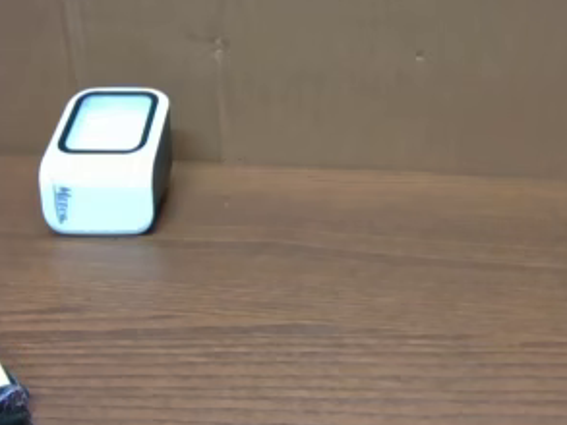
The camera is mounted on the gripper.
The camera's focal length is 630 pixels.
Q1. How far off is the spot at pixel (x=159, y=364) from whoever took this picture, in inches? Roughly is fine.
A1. ~15 inches

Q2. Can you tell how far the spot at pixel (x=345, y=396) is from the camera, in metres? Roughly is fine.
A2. ~0.35 metres

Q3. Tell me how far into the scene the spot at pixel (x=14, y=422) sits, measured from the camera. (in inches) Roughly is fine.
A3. ~4 inches

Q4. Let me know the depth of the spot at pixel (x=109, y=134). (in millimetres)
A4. ~527 millimetres

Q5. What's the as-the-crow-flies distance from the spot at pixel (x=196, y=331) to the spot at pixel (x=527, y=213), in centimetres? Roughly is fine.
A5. ~31 centimetres

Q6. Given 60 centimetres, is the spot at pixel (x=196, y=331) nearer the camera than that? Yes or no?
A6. yes

